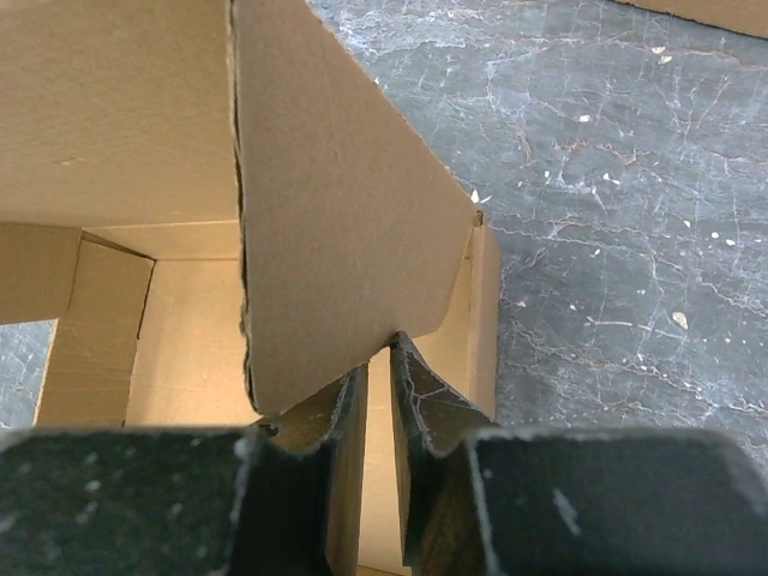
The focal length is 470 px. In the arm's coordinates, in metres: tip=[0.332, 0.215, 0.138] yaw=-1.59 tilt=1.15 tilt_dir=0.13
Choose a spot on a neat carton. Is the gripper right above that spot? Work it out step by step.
Neat carton: pixel (355, 243)
Going straight down, the gripper lands at: (449, 368)
Offset right in the image ≈ 0.012 m (measured parallel to the ground, though from here the point appears left of the landing spot)
Offset up in the image ≈ 0.015 m
Image right, in the arm's axes = (cos(yaw), sin(yaw)) = (cos(-1.59), sin(-1.59)) = (-0.019, -1.000)
Image up, in the arm's axes = (-sin(yaw), cos(yaw)) = (1.000, -0.019)
Move = offset right * image right + offset up * image up = 0.012 * (-0.019, -1.000) + 0.015 * (1.000, -0.019) = (0.015, -0.012) m
Goal = tip + move = (0.332, 0.215) + (0.015, -0.012) = (0.347, 0.203) m
Length of the move = sqrt(0.015^2 + (-0.012)^2) = 0.019 m
Lined up (within 0.02 m)? 0.019 < 0.02, so yes
